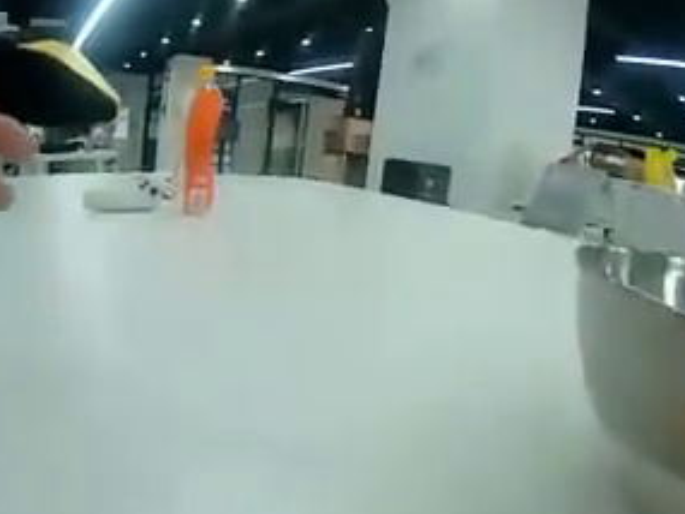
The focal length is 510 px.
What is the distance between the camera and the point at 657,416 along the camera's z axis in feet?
0.35

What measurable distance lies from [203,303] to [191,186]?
1.451 feet

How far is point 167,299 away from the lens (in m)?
0.35

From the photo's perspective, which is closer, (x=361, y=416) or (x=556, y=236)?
(x=361, y=416)

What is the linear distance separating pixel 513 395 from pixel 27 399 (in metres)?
0.24

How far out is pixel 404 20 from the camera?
3.39 m

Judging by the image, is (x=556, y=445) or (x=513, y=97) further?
(x=513, y=97)

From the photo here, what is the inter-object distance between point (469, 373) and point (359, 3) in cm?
520.7

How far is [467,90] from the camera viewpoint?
3.00m

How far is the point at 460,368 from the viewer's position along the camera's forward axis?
0.28 metres

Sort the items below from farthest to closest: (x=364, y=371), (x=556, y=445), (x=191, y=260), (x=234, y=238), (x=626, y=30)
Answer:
(x=626, y=30) → (x=234, y=238) → (x=191, y=260) → (x=364, y=371) → (x=556, y=445)

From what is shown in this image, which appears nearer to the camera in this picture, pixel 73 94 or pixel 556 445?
pixel 73 94

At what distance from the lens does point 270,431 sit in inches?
7.70

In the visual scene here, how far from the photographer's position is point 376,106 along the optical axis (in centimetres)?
369.3

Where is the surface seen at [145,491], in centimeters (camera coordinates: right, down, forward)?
(-6.7, 7.6, 14.7)

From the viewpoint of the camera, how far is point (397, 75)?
11.301 feet

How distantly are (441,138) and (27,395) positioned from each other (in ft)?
10.43

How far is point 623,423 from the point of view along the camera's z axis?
12.3 cm

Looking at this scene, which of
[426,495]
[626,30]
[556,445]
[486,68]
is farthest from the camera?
[626,30]

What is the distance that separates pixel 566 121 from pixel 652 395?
371.1 cm

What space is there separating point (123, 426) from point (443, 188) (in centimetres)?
291.7

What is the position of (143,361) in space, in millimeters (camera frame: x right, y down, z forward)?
(-104, 52, 244)

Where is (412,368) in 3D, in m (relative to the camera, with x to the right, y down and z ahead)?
(0.039, 0.061, 0.274)
